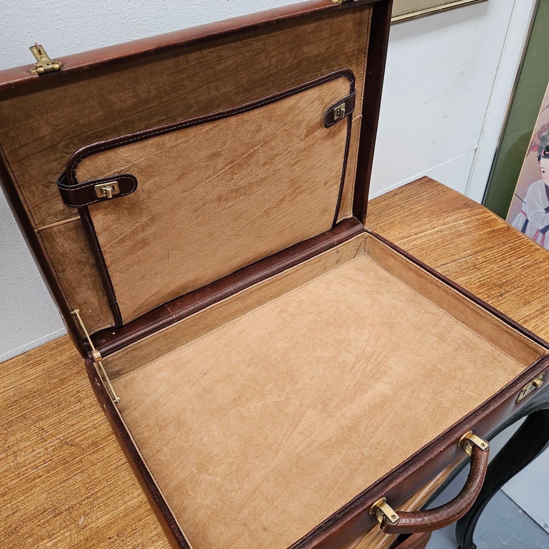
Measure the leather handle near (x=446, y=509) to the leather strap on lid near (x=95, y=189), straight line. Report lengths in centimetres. It comes to 44.8 cm.
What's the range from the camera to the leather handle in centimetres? Around 68.5 cm.
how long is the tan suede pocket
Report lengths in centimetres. 30.8 cm or so.
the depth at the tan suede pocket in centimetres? Roughly 77.1 cm from the viewpoint.
